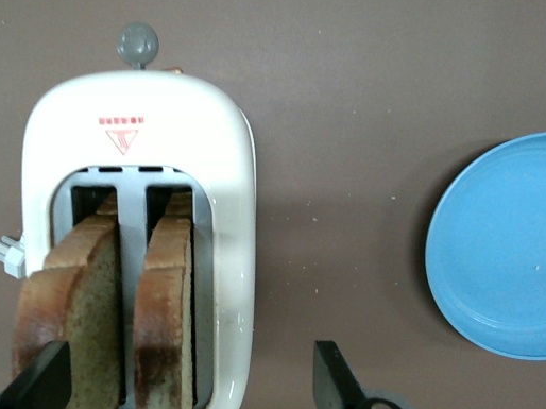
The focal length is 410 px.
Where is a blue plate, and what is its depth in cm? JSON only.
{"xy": [490, 244], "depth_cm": 36.2}
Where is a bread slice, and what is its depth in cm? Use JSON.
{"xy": [70, 300], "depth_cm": 16.5}
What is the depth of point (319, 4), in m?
0.349
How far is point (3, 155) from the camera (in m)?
0.383
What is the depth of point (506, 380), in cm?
38.5
